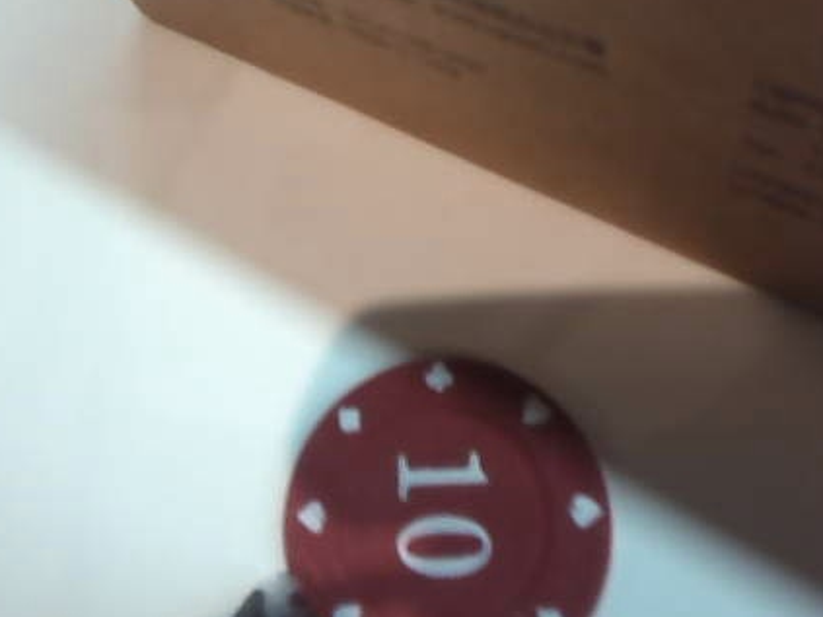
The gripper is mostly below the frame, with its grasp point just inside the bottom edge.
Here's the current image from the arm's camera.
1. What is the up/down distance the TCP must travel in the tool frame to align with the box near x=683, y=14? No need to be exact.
up 6 centimetres
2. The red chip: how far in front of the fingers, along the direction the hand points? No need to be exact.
1 centimetre
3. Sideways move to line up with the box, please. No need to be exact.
right 3 centimetres
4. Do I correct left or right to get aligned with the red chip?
right
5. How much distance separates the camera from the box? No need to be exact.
7 centimetres
